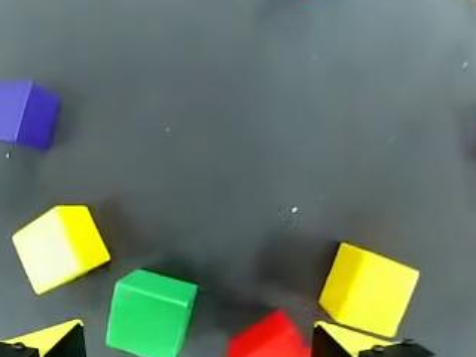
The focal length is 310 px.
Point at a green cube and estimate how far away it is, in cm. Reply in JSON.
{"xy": [150, 317], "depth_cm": 11.7}
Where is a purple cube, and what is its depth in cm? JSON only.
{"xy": [21, 115], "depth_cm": 12.7}
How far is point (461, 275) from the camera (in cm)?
12.5
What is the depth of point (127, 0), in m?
0.150
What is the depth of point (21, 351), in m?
0.072
